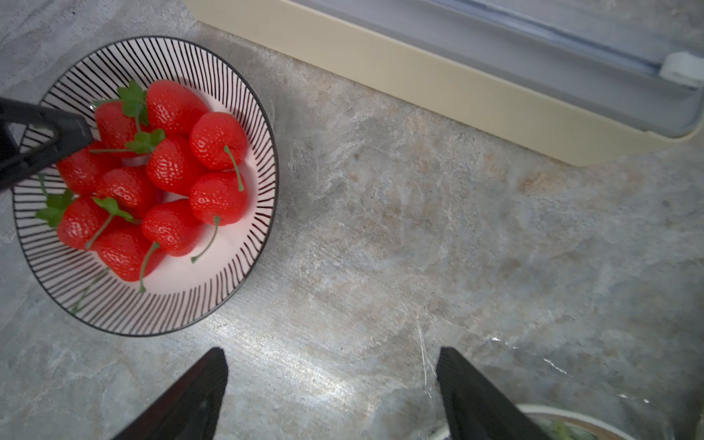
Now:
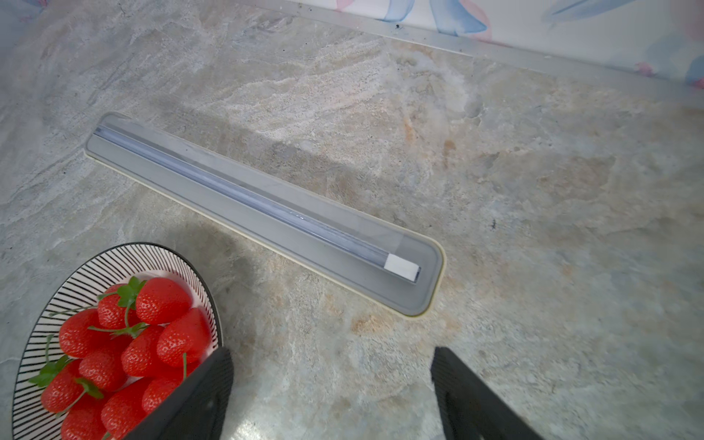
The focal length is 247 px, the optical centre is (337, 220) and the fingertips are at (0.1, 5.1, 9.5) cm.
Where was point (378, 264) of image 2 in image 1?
[645, 72]
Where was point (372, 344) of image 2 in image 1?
[543, 203]
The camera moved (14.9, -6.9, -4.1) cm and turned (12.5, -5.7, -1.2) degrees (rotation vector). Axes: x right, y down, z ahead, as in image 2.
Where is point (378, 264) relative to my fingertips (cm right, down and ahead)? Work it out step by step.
Match in image 1: (645, 72)
Lens distortion: small
Without the rotation = (645, 72) rotated by (-12.5, 5.7, 1.2) degrees = (681, 130)
Parallax in x = 681 − 378 = 303 px
Pixels from centre = 681 − 337 = 344 px
Depth = (focal length × move right − pixels from centre × move ahead) / parallax = (247 × 14.9 − 344 × (-4.1)) / 303 = (3680.3 − (-1410.4)) / 303 = 5090.7 / 303 = 16.8 cm
Right of the camera ≈ 2.8 cm
Down from the camera ≈ 2.8 cm
From the fingertips = (right, down, depth) − fingertips = (2.8, 2.8, 16.8) − (0.1, 5.1, 9.5) = (2.7, -2.3, 7.3) cm
If I closed now, would that point be between the fingertips? no
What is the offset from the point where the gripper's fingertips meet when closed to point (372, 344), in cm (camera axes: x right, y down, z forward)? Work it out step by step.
Match in image 1: (543, 203)
Lens distortion: small
Without the rotation = (543, 203) rotated by (-12.5, 5.7, 1.2) degrees = (591, 263)
Parallax in x = 591 − 372 = 219 px
Pixels from centre = 591 − 337 = 254 px
Depth = (focal length × move right − pixels from centre × move ahead) / parallax = (247 × 14.9 − 254 × (-4.1)) / 219 = (3680.3 − (-1041.4)) / 219 = 4721.7 / 219 = 21.6 cm
Right of the camera ≈ 3.1 cm
Down from the camera ≈ 10.2 cm
From the fingertips = (right, down, depth) − fingertips = (3.1, 10.2, 21.6) − (0.1, 5.1, 9.5) = (3.0, 5.1, 12.1) cm
If I closed now, would that point be between the fingertips? no
